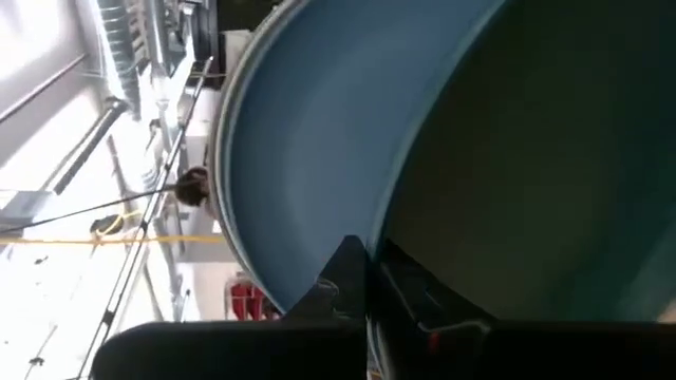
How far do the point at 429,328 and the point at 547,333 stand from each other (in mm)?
24

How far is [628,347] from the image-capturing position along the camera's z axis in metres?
0.04

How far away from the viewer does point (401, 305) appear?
0.07 m

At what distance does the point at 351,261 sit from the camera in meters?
0.08

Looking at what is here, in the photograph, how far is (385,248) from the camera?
0.303 ft

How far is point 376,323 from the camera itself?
0.09m

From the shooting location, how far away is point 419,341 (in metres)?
0.06

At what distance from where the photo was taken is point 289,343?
0.04 meters

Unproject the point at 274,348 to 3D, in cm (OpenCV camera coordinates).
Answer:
(-0.7, 1.6, 3.6)

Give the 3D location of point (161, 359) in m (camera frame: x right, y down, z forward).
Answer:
(-0.019, 0.018, 0.037)

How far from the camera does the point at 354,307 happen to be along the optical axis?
6.2 cm

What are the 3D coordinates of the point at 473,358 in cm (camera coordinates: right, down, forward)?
(1.6, 2.0, 4.2)

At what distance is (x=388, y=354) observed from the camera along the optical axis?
0.278 feet
